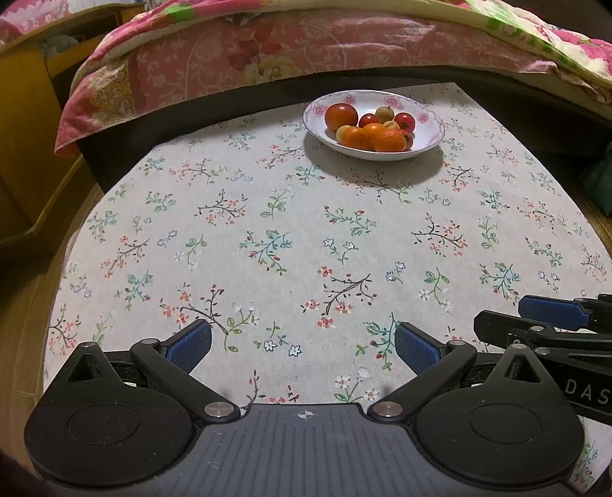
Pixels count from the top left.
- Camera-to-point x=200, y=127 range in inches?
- 15.9 in
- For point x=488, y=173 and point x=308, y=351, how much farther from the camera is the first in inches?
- 4.0 in
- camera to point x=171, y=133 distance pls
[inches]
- 15.7 in
